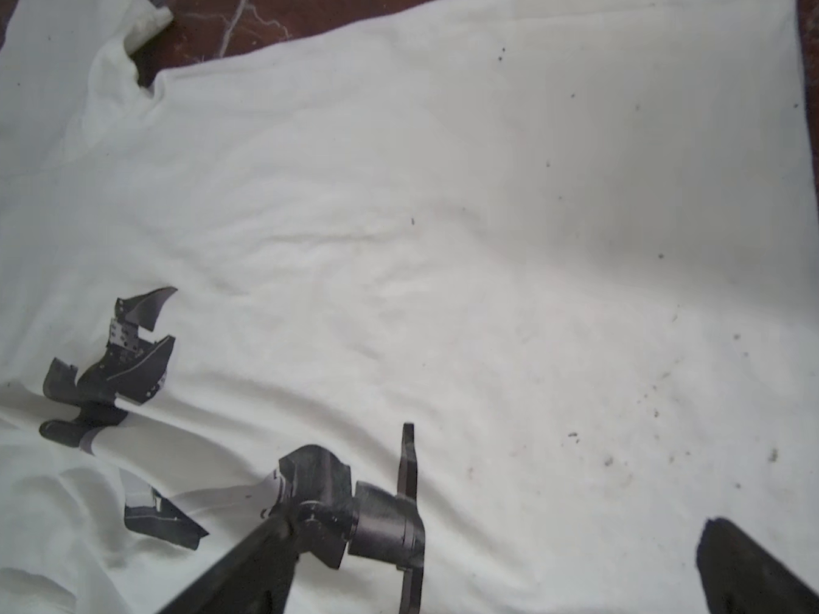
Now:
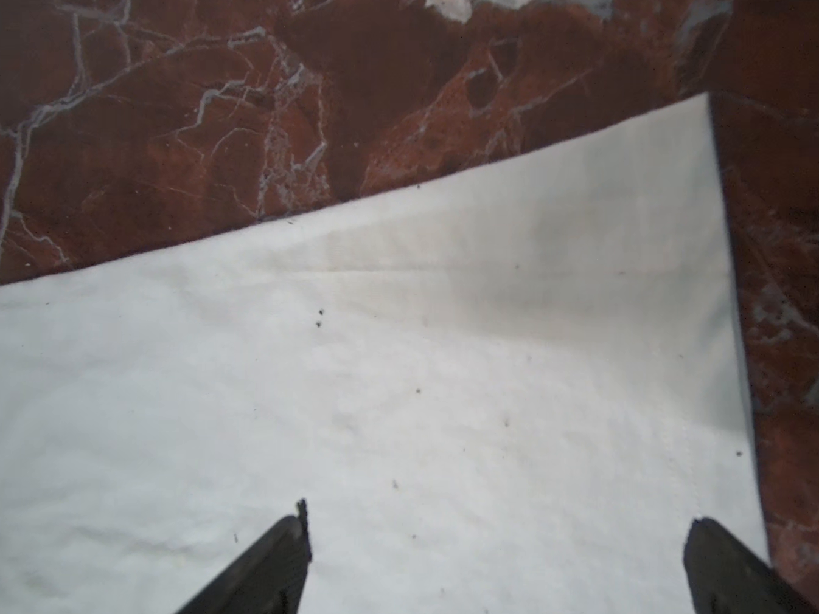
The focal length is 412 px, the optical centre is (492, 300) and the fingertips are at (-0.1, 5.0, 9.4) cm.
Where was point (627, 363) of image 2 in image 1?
[723, 62]
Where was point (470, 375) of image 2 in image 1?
[612, 81]
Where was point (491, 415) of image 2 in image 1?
[626, 107]
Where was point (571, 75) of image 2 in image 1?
out of view
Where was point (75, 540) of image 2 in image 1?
[266, 246]
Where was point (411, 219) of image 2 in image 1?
out of view
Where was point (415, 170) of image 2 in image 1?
out of view
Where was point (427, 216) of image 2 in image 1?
out of view
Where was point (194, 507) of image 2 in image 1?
[379, 204]
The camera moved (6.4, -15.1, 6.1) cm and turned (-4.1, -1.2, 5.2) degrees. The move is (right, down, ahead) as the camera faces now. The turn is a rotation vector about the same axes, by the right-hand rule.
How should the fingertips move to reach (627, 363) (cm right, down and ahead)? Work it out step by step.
Match in image 1: (723, 62)
Lens distortion: small
Without the rotation = (723, 62) rotated by (4.1, 1.2, -5.2) degrees = (721, -4)
Parallax in y = -4 - 363 = -367 px
Pixels from centre = -4 - 300 = -304 px
Depth = (focal length * move down - pixels from centre * move ahead) / parallax = (412 * (-15.1) - (-304) * 6.1) / (-367) = (-6221.2 - (-1854.4)) / (-367) = -4366.8 / (-367) = 11.9 cm
Right of the camera = (x - centre x) * depth / focal length = (627 - 492) * 11.9 / 412 = 3.9 cm
Down from the camera = (y - centre y) * depth / focal length = (363 - 300) * 11.9 / 412 = 1.8 cm
From the fingertips = (right, down, depth) - fingertips = (3.9, 1.8, 11.9) - (-0.1, 5.0, 9.4) = (4.0, -3.2, 2.5) cm
Is that point where the fingertips would close? no
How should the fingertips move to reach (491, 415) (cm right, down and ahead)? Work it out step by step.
Match in image 1: (626, 107)
Lens distortion: small
Without the rotation = (626, 107) rotated by (4.1, 1.2, -5.2) degrees = (621, 56)
Parallax in y = 56 - 415 = -359 px
Pixels from centre = 56 - 300 = -244 px
Depth = (focal length * move down - pixels from centre * move ahead) / parallax = (412 * (-15.1) - (-244) * 6.1) / (-359) = (-6221.2 - (-1488.4)) / (-359) = -4732.8 / (-359) = 13.2 cm
Right of the camera ~ 0.0 cm
Down from the camera ~ 3.4 cm
From the fingertips = (right, down, depth) - fingertips = (0.0, 3.4, 13.2) - (-0.1, 5.0, 9.4) = (0.1, -1.6, 3.8) cm
Is that point where the fingertips would close? no
